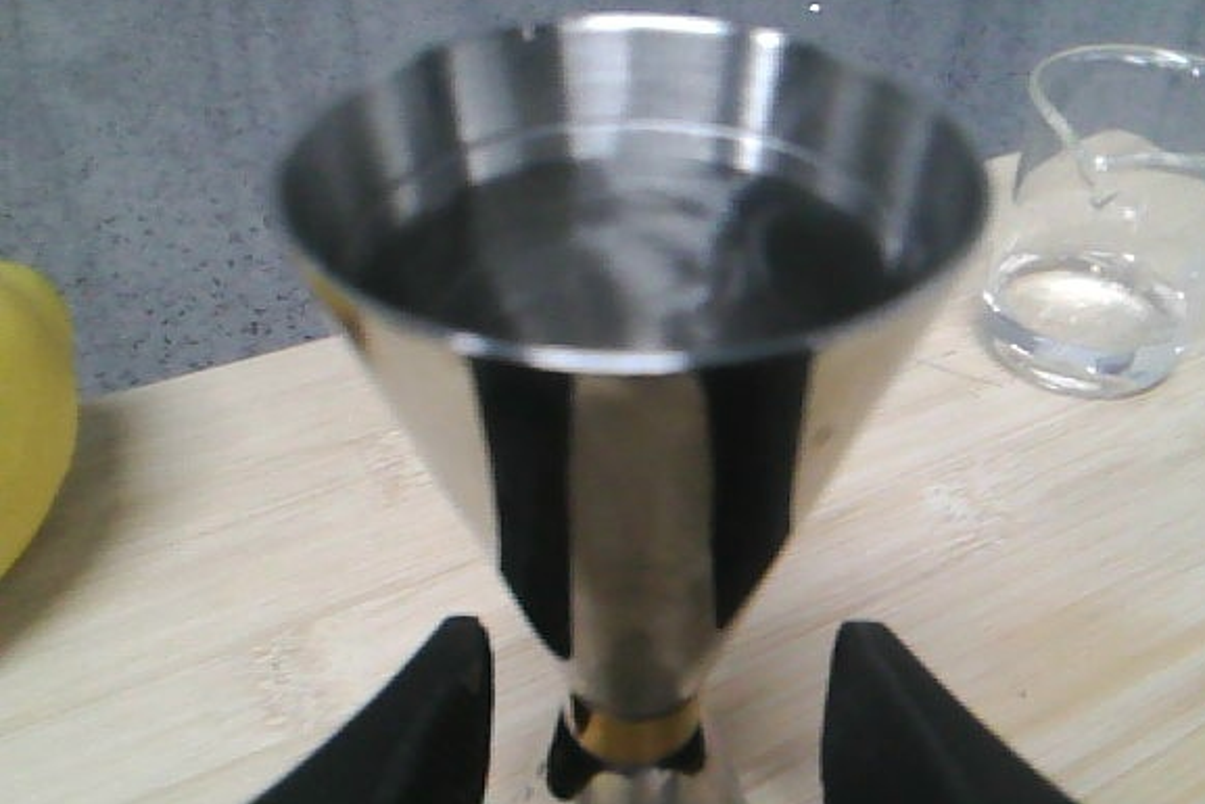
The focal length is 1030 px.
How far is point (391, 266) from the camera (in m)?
0.077
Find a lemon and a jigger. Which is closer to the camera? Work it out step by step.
Lemon: at (36, 376), depth ≈ 16.0 cm
Jigger: at (631, 255), depth ≈ 8.4 cm
Compare the depths: 8.4 < 16.0
Closer: jigger
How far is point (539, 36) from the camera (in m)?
0.085
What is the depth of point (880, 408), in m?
0.222
